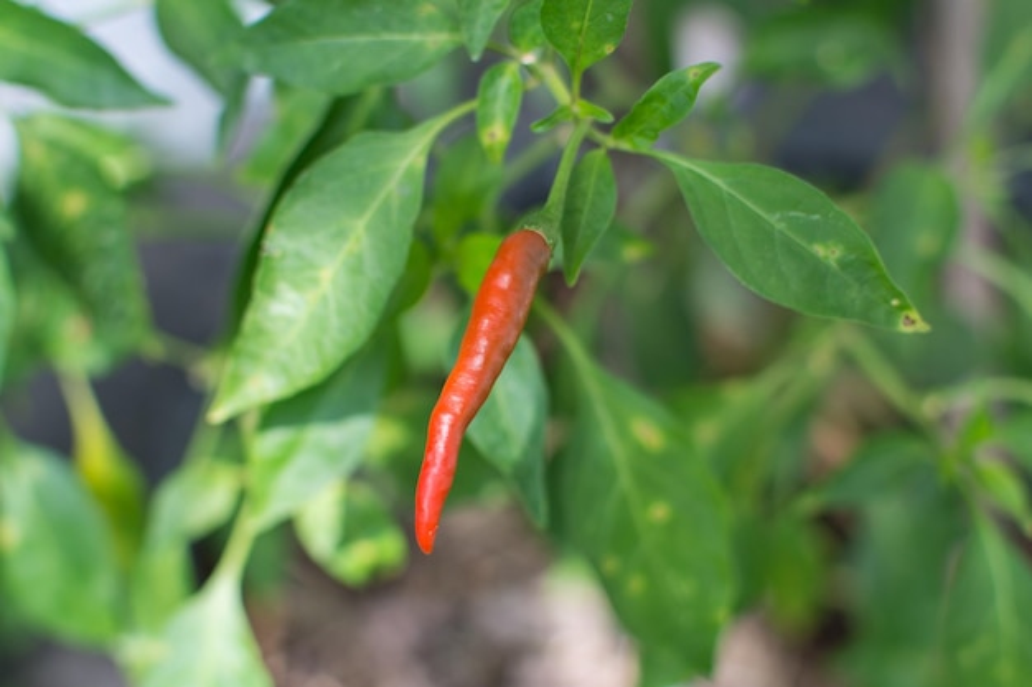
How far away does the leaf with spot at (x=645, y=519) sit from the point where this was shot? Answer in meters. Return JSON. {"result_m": 0.355}
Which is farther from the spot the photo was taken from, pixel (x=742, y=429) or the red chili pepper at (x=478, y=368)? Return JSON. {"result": "pixel (x=742, y=429)"}
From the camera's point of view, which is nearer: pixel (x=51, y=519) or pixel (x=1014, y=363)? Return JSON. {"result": "pixel (x=51, y=519)"}
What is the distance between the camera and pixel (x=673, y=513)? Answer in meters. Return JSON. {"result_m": 0.355}
